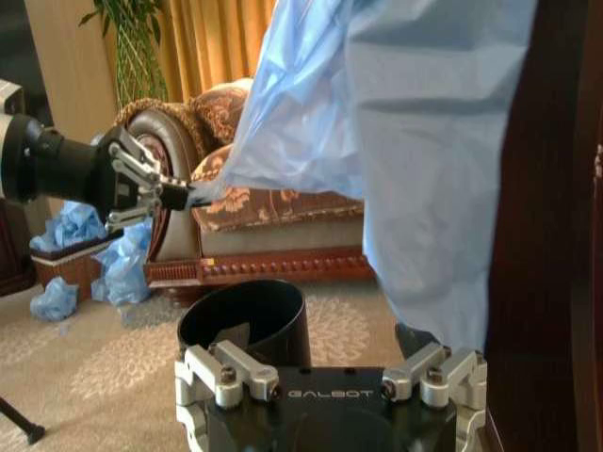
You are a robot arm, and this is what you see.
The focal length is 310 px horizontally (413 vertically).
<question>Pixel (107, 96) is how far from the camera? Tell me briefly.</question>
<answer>Pixel (107, 96) appears at a camera distance of 261.9 cm.</answer>
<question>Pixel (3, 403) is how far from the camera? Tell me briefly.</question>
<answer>Pixel (3, 403) appears at a camera distance of 72.5 cm.</answer>
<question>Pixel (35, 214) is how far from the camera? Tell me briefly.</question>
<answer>Pixel (35, 214) appears at a camera distance of 197.0 cm.</answer>
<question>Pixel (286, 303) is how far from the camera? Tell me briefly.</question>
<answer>Pixel (286, 303) appears at a camera distance of 61.4 cm.</answer>
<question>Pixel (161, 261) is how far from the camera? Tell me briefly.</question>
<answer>Pixel (161, 261) appears at a camera distance of 121.8 cm.</answer>
